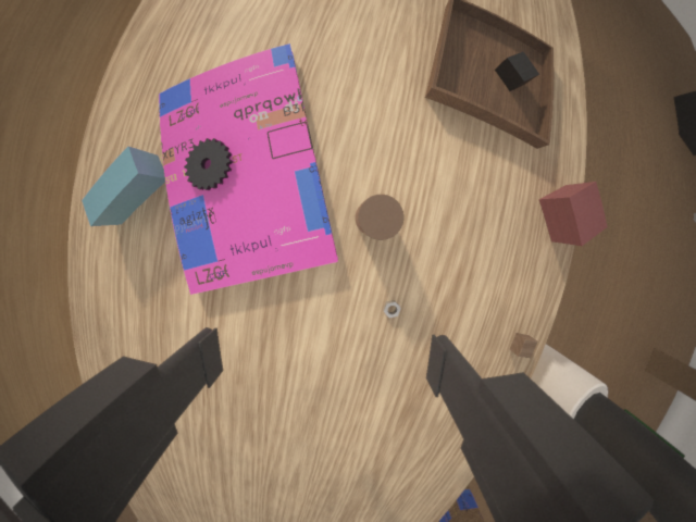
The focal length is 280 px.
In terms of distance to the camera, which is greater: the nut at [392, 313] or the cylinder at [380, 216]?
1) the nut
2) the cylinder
1) the nut
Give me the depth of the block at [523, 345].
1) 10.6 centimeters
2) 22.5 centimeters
2) 22.5 centimeters
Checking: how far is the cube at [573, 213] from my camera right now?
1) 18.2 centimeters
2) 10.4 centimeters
1) 18.2 centimeters
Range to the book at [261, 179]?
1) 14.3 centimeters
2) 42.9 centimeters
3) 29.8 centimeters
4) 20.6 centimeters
4) 20.6 centimeters
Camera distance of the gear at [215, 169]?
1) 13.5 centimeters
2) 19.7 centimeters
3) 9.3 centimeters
2) 19.7 centimeters
